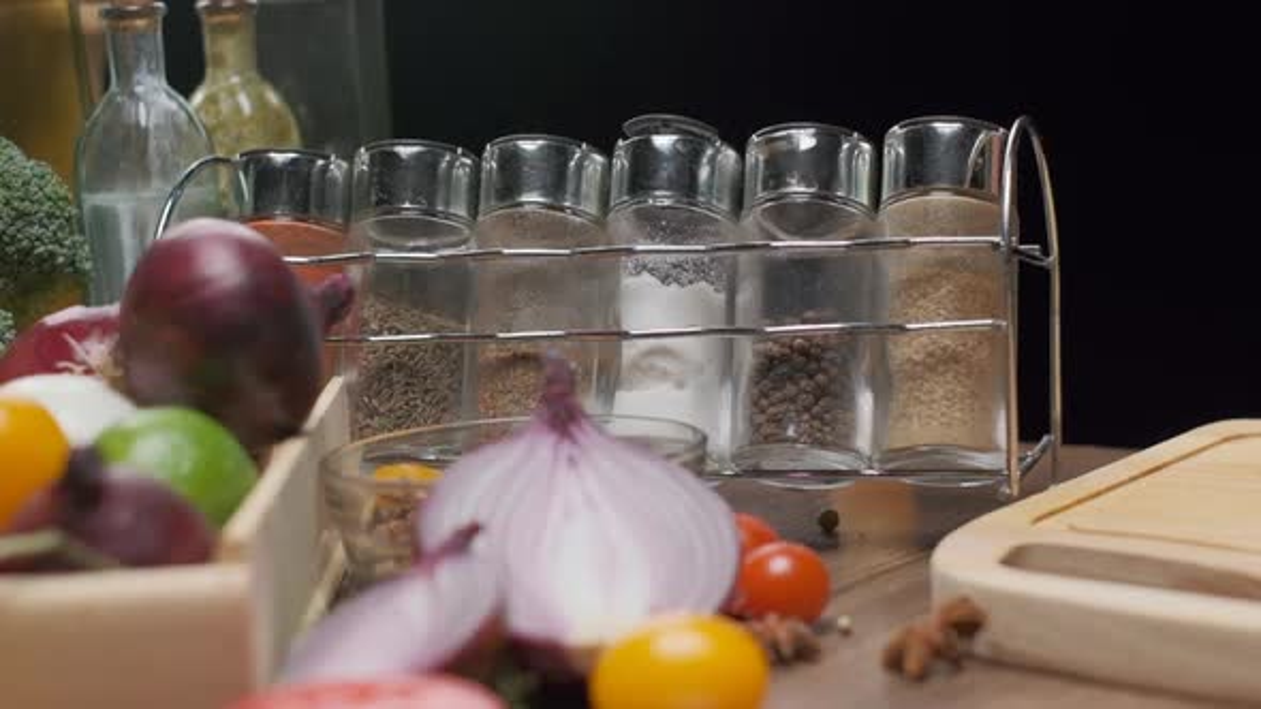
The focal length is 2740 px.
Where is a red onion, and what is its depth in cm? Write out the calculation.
Pixel: (586, 528)
Edges: (449, 468), (727, 592)
Span in pixels = sqrt((727 - 449)^2 + (592 - 468)^2) = 304 px
Actual span ≈ 7.3 cm
Distance = focal length * actual span / span in pixels = 2740 * 7.3 / 304 = 65.8 cm
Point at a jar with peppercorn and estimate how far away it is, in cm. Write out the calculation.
Pixel: (808, 287)
Edges: (804, 470), (813, 124)
Span in pixels = sqrt((813 - 804)^2 + (470 - 124)^2) = 346 px
Actual span ≈ 10.3 cm
Distance = focal length * actual span / span in pixels = 2740 * 10.3 / 346 = 81.6 cm
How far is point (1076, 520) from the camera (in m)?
0.762
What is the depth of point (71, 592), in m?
0.598
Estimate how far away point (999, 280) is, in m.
0.821
